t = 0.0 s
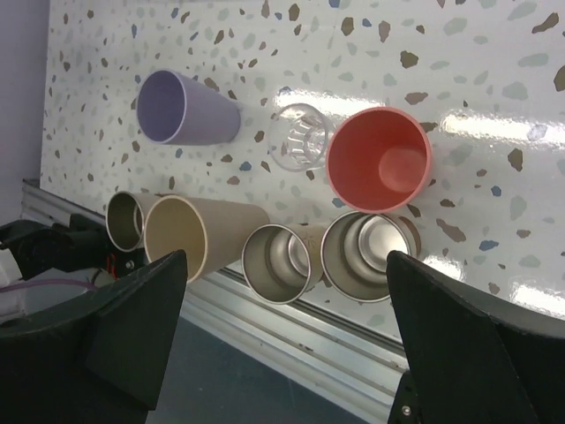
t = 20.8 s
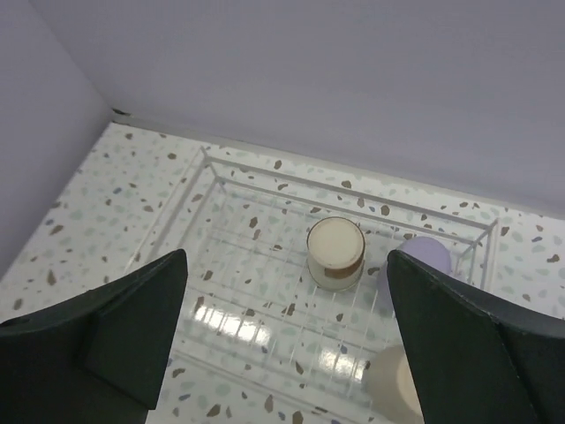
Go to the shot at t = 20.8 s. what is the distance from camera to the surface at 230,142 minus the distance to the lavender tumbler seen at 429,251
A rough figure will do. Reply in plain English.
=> About 0.30 m further away.
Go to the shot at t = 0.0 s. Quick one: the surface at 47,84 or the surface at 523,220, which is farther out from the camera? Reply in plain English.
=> The surface at 47,84 is the farther one.
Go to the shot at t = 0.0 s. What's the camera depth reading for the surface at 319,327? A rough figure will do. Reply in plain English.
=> 0.40 m.
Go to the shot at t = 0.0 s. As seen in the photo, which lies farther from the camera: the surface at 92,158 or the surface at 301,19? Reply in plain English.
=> the surface at 92,158
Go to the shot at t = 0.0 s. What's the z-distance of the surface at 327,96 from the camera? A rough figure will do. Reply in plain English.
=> The depth is 0.38 m.
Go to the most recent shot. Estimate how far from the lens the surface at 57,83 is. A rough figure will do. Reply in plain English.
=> It's 0.63 m away.
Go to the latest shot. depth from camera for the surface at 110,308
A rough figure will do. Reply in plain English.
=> Around 0.09 m.
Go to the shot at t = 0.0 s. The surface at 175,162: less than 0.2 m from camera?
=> No
